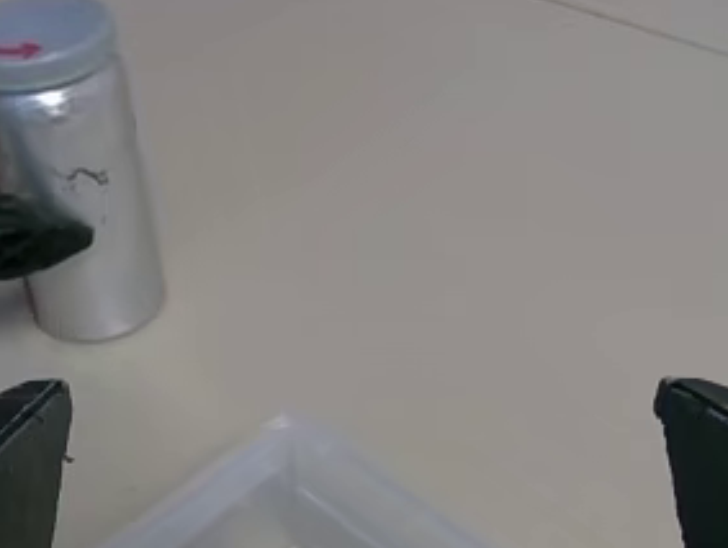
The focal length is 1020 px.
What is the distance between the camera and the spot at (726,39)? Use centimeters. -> 54.3 cm.
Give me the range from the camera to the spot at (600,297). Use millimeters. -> 383 mm.
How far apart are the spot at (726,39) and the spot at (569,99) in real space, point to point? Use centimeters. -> 10.2 cm.
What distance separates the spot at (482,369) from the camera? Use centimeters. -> 35.2 cm.
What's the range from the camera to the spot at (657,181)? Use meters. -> 0.443 m.
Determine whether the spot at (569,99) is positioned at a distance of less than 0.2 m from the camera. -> Nope.
